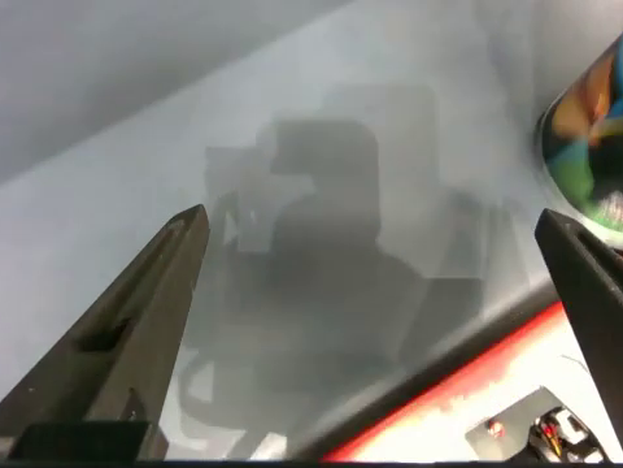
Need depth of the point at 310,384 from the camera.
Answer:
14.9 centimeters.
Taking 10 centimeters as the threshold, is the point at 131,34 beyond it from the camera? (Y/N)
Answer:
Y.
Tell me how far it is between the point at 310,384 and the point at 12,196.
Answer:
14.1 centimeters.
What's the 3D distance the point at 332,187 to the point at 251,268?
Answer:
4.4 centimeters.
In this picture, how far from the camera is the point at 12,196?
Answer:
18.0 centimeters.
